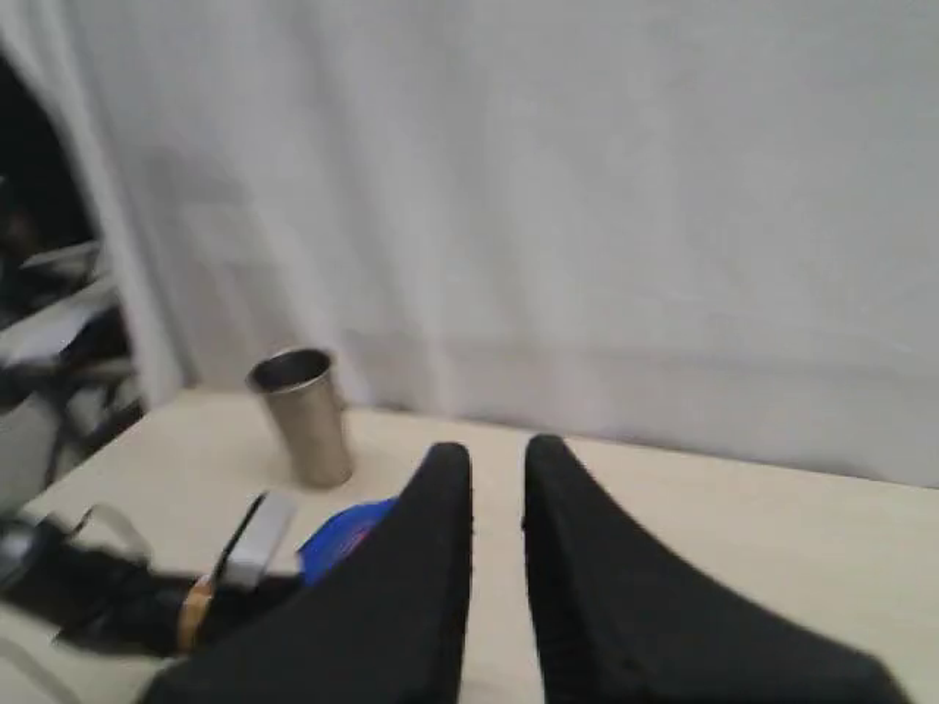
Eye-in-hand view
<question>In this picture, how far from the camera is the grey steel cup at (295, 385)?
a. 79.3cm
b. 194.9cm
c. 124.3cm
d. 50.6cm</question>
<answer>a</answer>
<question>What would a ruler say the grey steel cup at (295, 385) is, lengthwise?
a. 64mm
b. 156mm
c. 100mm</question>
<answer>b</answer>
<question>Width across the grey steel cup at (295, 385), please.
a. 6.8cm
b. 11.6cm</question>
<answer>a</answer>
